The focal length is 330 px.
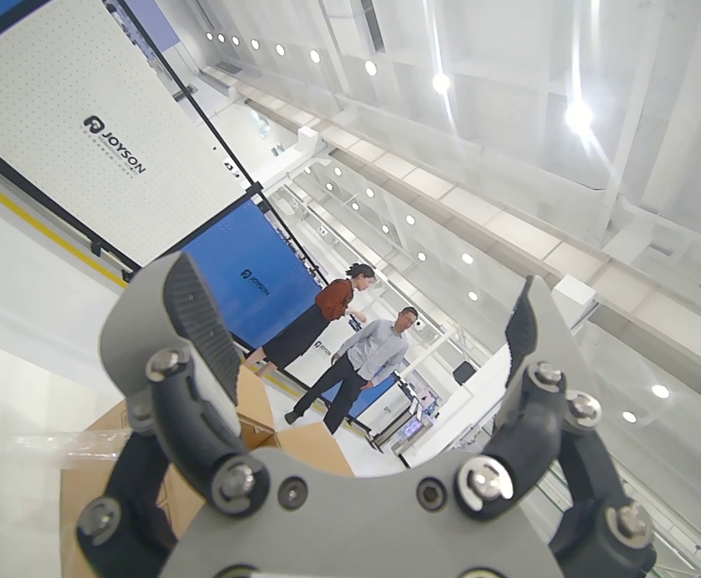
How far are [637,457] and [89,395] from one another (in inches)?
406.04

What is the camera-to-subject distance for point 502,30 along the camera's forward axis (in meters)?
5.601

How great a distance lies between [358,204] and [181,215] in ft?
27.058

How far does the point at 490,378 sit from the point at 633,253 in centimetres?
396.4

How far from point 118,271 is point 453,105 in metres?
8.033

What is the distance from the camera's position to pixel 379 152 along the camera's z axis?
9.627 m

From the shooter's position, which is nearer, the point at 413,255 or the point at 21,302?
the point at 21,302

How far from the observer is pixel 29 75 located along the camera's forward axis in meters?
1.504

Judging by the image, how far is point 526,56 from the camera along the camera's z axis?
5.675 meters

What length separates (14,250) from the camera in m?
1.553

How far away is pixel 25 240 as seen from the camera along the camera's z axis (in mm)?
1668

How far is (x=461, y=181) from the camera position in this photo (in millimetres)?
8614

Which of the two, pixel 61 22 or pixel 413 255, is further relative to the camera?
pixel 413 255

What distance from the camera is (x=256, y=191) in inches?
101.36

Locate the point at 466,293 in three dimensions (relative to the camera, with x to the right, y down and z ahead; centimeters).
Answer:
(331.6, 13.6, 930.4)

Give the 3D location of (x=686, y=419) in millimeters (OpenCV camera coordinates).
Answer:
(6967, 2769, 6321)

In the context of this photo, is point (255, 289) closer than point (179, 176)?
No

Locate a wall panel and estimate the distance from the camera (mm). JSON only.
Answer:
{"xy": [86, 125], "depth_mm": 1757}
